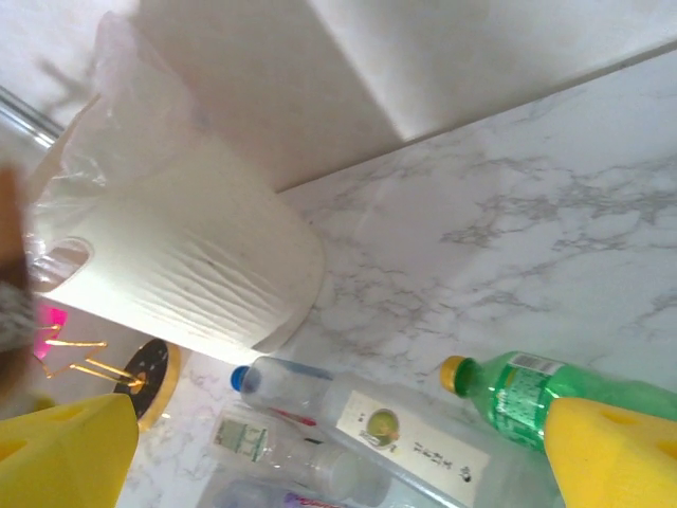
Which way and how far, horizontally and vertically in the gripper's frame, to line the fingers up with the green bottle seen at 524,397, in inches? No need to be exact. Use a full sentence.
The alignment correction needed for the green bottle seen at 524,397 in gripper coordinates is 5 in to the right and 5 in down.

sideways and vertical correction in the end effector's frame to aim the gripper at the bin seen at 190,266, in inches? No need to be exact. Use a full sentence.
The alignment correction needed for the bin seen at 190,266 in the end effector's frame is 6 in to the left and 4 in down.

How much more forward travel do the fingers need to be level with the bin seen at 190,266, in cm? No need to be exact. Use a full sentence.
To be level with the bin seen at 190,266, the gripper must still advance 29 cm.

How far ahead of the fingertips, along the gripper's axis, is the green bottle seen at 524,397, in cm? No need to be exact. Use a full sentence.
Along the gripper's pointing direction, the green bottle seen at 524,397 lies ahead of the fingertips by 13 cm.

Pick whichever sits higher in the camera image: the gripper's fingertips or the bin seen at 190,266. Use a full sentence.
In the camera image, the bin seen at 190,266 appears higher than the gripper's fingertips.

